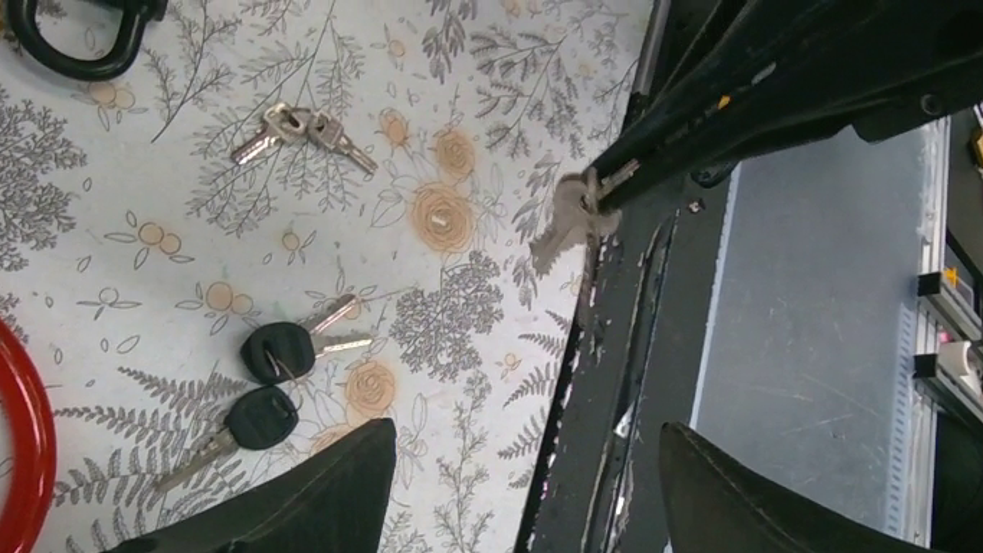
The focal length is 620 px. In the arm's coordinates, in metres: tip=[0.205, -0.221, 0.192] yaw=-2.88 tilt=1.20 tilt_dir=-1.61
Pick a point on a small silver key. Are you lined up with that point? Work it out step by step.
Small silver key: at (327, 130)
Spot straight below the gripper: (294, 457)
Gap right in the image: about -0.003 m
Gap up in the image: about 0.161 m
Image right, in the arm's axes = (cos(yaw), sin(yaw)) = (cos(-2.88), sin(-2.88)) = (-0.966, -0.259)
Image up, in the arm's axes = (-sin(yaw), cos(yaw)) = (0.259, -0.966)
Move = gap right * image right + gap up * image up = -0.003 * (-0.966, -0.259) + 0.161 * (0.259, -0.966) = (0.045, -0.155) m
Target = tip + move = (0.205, -0.221) + (0.045, -0.155) = (0.250, -0.376) m
Distance to move = sqrt(0.045^2 + (-0.155)^2) = 0.161 m
Lined up (within 0.02 m)? 0.161 >= 0.02, so no
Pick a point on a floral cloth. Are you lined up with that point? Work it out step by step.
Floral cloth: at (140, 248)
Spot straight below the gripper: (294, 457)
Gap right in the image: about -0.074 m
Gap up in the image: about 0.084 m
Image right, in the arm's axes = (cos(yaw), sin(yaw)) = (cos(-2.88), sin(-2.88)) = (-0.966, -0.259)
Image up, in the arm's axes = (-sin(yaw), cos(yaw)) = (0.259, -0.966)
Move = gap right * image right + gap up * image up = -0.074 * (-0.966, -0.259) + 0.084 * (0.259, -0.966) = (0.093, -0.062) m
Target = tip + move = (0.205, -0.221) + (0.093, -0.062) = (0.298, -0.283) m
Distance to move = sqrt(0.093^2 + (-0.062)^2) = 0.112 m
Lined up (within 0.02 m)? 0.112 >= 0.02, so no
